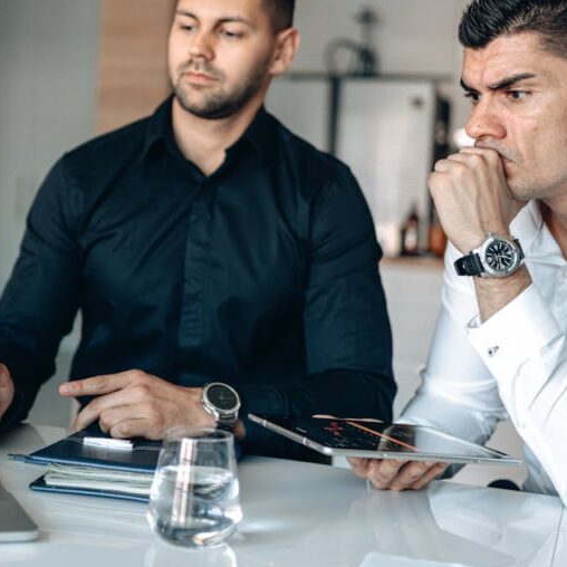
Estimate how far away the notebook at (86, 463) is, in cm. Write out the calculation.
Opposite edges: (10, 456), (154, 471)
Actual size ≈ 16.0 cm
Apparent size = √((154 − 10)² + (471 − 456)²) = 145 px
Focal length ≈ 1040 px
Depth = focal length × actual size / apparent size = 1040 × 16.0 / 145 = 114.8 cm
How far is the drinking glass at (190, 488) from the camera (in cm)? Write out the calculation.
Opposite edges: (196, 432), (196, 548)
Actual size ≈ 10.6 cm
Apparent size = 548 − 432 = 116 px
Depth = focal length × actual size / apparent size = 1040 × 10.6 / 116 = 95.0 cm
